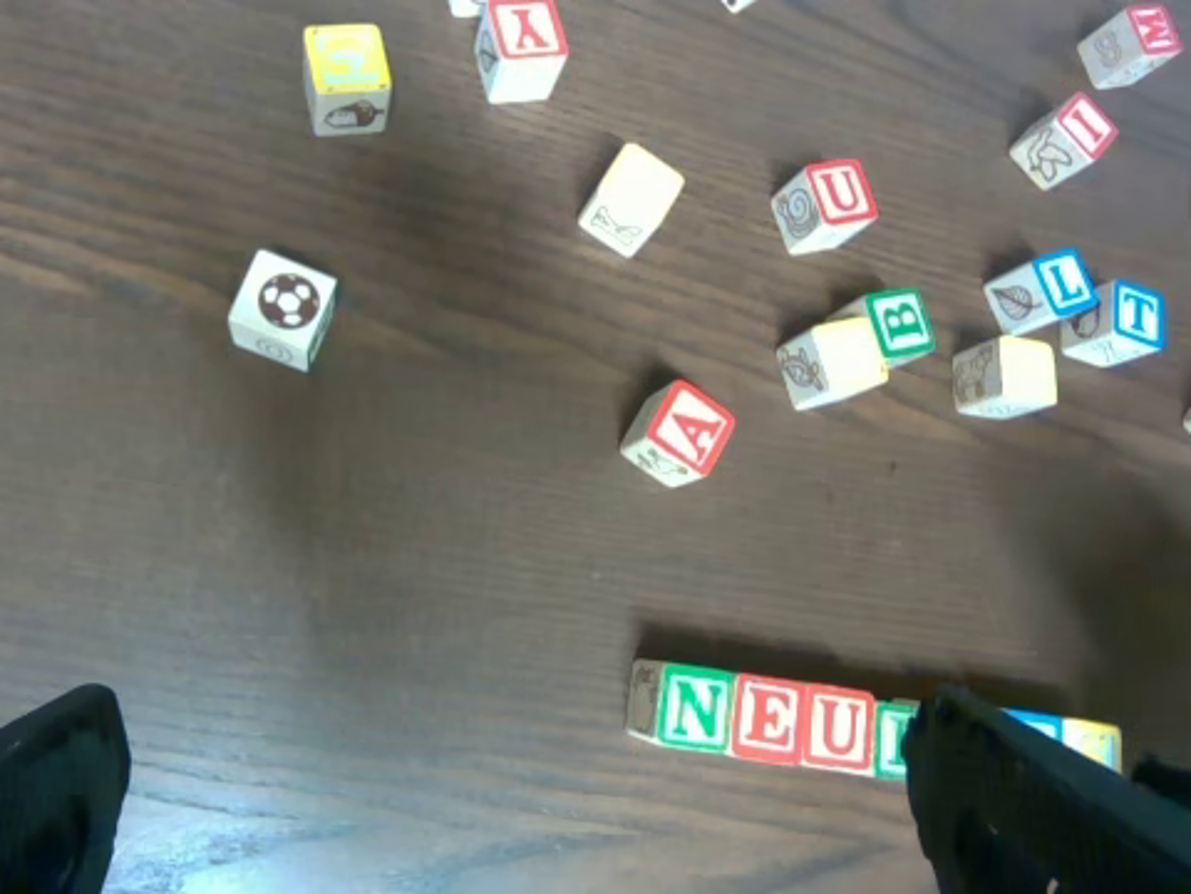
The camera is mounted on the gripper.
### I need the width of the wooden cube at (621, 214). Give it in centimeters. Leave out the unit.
2.9

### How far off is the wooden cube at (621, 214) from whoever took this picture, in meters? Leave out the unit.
0.339

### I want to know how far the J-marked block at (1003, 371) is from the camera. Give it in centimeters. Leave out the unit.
36.1

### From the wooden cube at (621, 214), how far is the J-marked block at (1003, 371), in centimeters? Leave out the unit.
18.8

